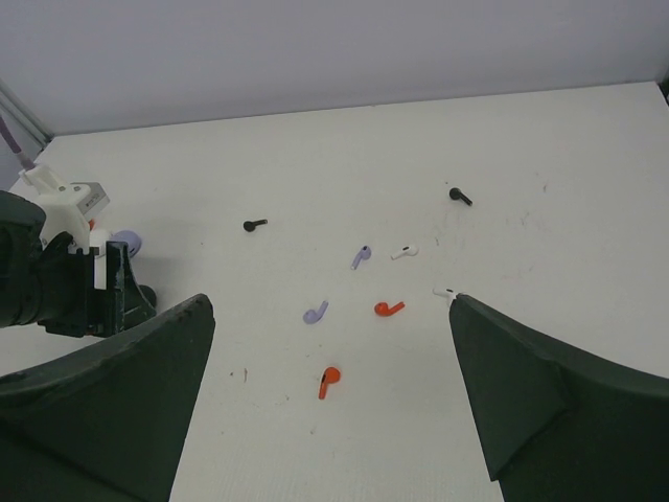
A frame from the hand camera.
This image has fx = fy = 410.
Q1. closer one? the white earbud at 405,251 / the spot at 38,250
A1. spot at 38,250

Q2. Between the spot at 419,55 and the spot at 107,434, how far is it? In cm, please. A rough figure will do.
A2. 65

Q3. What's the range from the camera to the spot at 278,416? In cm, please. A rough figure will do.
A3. 40

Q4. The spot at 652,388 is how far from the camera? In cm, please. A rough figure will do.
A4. 7

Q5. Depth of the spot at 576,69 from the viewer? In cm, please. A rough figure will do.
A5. 59

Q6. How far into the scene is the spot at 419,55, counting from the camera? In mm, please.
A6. 612

